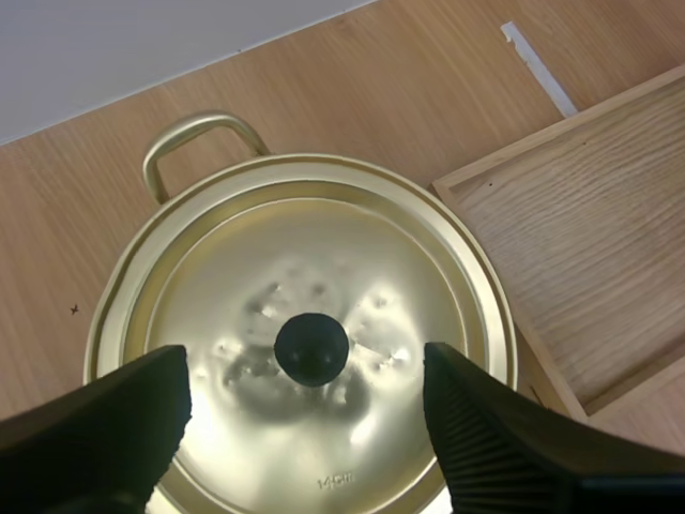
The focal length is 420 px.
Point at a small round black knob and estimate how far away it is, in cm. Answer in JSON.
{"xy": [313, 345], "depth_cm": 14.2}
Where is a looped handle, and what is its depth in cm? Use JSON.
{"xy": [194, 125], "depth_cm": 16.9}
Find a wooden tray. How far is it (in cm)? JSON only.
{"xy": [574, 209], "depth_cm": 26.4}
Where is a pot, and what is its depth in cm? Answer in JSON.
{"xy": [332, 240], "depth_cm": 18.2}
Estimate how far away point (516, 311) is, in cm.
23.0
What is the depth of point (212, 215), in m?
0.176
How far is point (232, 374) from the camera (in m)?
0.162
